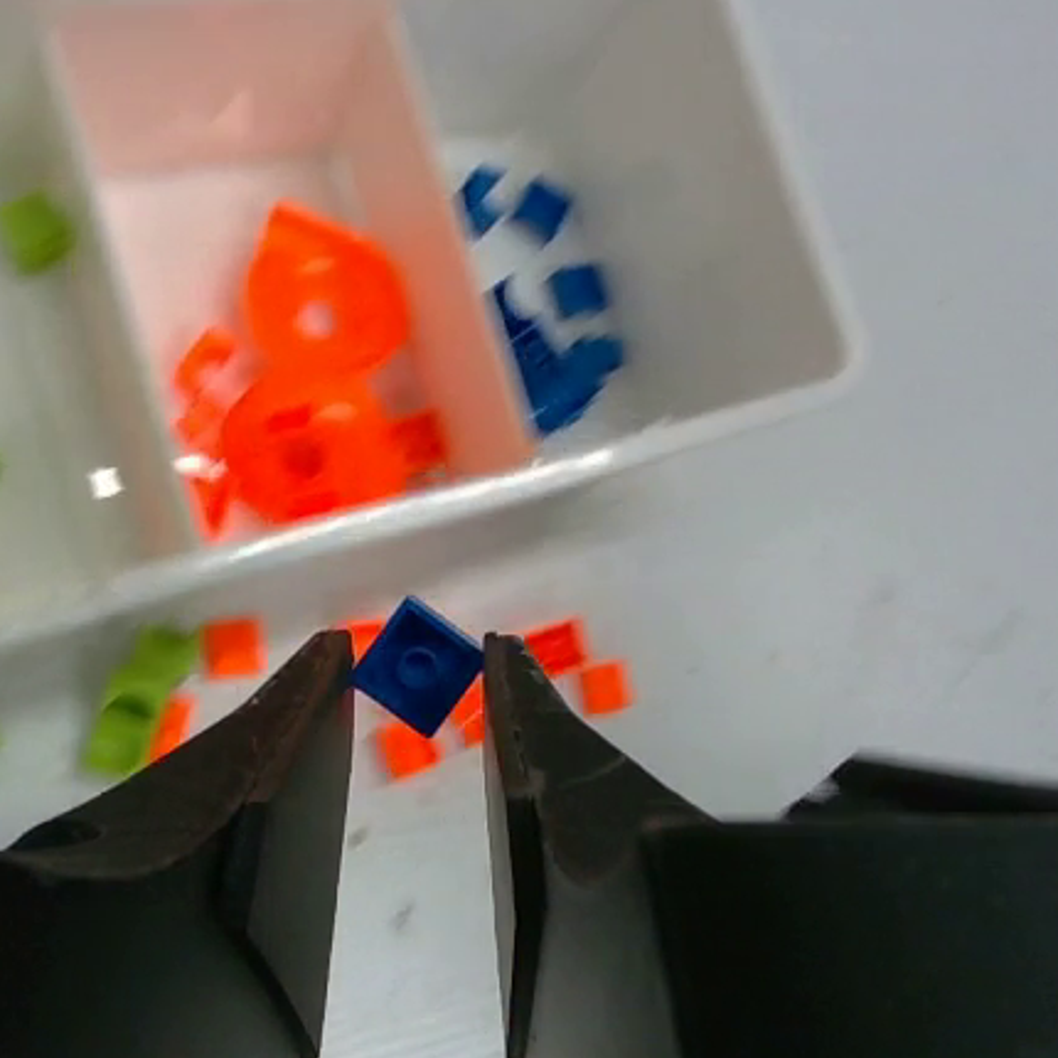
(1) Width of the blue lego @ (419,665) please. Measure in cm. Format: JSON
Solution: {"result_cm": 1.6}
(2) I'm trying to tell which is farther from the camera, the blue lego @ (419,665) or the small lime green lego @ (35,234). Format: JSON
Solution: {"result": "small lime green lego"}
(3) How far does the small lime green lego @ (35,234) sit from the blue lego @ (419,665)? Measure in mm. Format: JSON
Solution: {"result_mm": 185}
